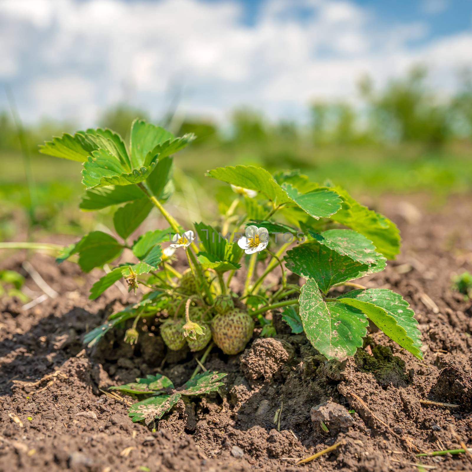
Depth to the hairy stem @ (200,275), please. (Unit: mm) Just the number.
381

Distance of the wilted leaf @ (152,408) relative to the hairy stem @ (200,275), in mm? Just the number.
85

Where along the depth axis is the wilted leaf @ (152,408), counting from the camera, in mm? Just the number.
343

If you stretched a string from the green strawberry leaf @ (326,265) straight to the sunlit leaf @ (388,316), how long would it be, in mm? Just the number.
56

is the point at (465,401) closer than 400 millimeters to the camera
Yep.

